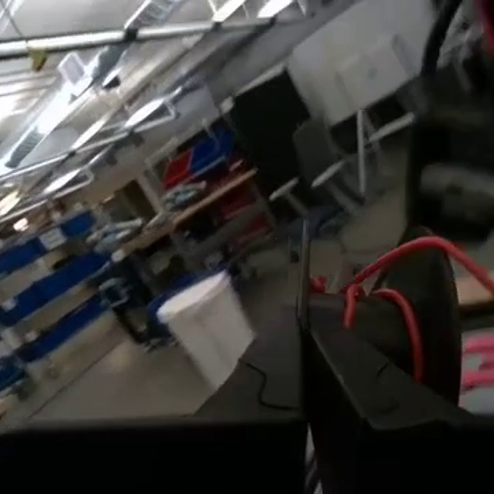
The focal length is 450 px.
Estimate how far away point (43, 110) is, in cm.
473.5
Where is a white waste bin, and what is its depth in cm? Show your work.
Pixel: (202, 314)
Edges: (186, 349), (240, 307)
Size in pixels = √((240 - 186)² + (349 - 307)²) = 68 px
Physical size ≈ 39.1 cm
Distance = focal length × physical size / size in pixels = 450 × 39.1 / 68 = 258.8 cm
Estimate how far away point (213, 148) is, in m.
4.790
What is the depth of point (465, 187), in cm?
17.3
